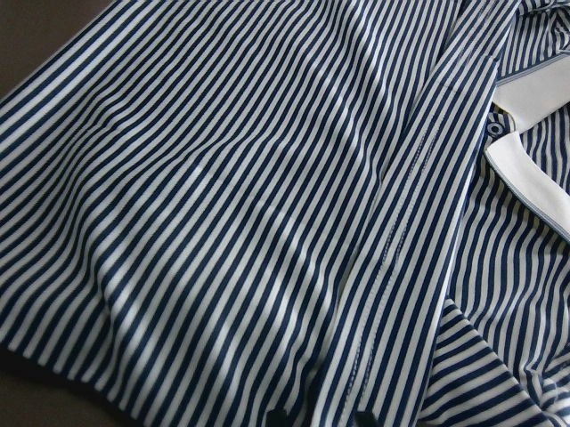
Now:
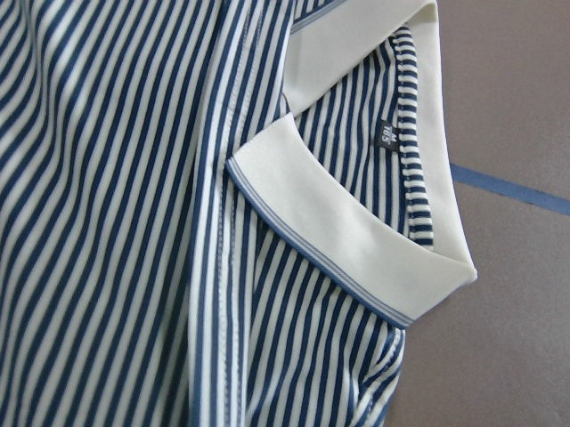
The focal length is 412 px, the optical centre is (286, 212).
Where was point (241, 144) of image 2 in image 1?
[489, 144]
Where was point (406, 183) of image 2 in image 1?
out of view
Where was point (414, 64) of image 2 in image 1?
out of view
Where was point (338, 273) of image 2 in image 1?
[565, 238]
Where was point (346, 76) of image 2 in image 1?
[549, 115]
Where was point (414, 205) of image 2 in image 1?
out of view
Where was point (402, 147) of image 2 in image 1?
out of view
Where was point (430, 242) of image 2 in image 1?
out of view
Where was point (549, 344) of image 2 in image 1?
out of view
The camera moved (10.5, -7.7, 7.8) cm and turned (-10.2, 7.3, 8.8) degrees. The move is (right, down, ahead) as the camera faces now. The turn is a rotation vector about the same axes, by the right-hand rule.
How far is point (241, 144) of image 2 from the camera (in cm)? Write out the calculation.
In image 1: (489, 144)
Lens distortion: small
Without the rotation = (489, 144) rotated by (10.2, -7.3, -8.8) degrees = (418, 44)
Disparity in x = 418 − 241 = 177 px
Pixels from centre = 418 − 286 = 132 px
Depth = (focal length × move right − pixels from centre × move ahead) ÷ disparity = (412 × 10.5 − 132 × 7.8) ÷ 177 = (4326 − 1029.6) ÷ 177 = 3296.4 ÷ 177 = 18.6 cm
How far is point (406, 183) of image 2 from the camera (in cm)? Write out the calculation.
In image 1: out of view, so can't triangulate
Estimated depth ≈ 20.4 cm
